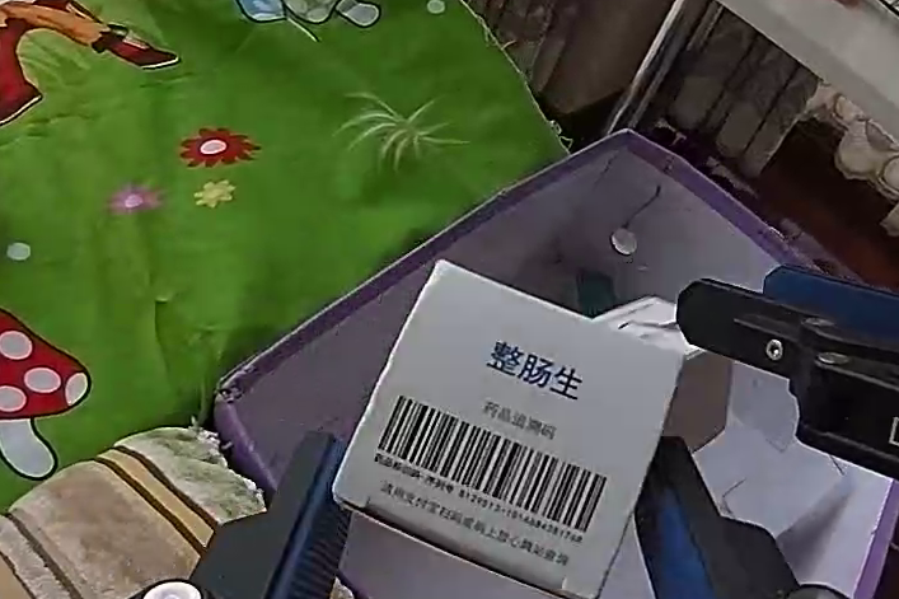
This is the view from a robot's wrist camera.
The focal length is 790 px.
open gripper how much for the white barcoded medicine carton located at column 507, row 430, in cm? Maybe 3.8 centimetres.
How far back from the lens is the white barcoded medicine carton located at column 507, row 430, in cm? Maybe 10.0 centimetres.
